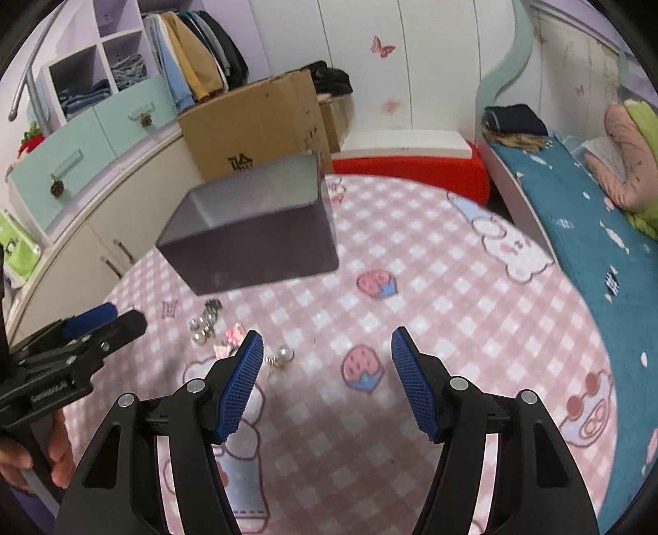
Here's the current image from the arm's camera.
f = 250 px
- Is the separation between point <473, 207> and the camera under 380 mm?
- Yep.
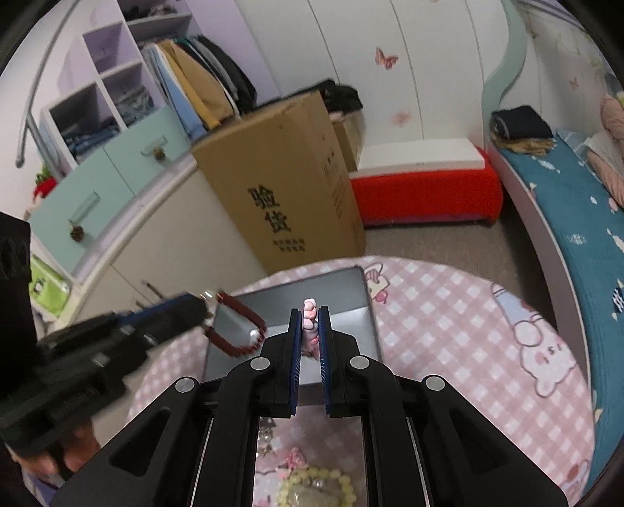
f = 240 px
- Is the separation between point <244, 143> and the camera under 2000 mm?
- Yep.
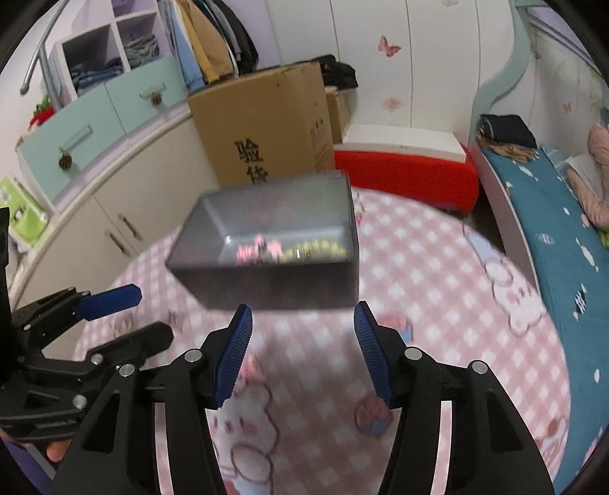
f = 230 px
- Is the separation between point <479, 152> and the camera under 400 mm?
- Nope.
